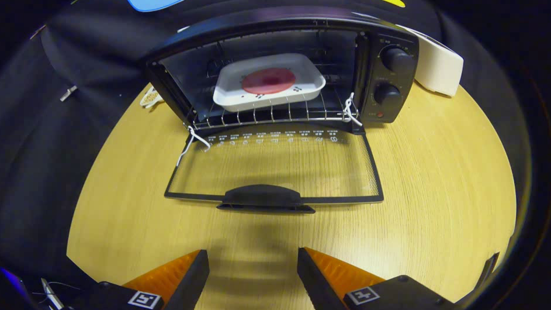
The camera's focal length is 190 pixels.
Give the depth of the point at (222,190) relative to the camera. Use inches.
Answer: ~10.3 in
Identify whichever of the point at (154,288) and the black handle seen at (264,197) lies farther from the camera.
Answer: the black handle seen at (264,197)
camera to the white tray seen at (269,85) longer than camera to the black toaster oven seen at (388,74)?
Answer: yep
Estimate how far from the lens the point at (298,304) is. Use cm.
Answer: ~15.5 cm
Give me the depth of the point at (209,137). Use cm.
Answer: ~32.8 cm
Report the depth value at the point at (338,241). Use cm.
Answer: ~19.8 cm
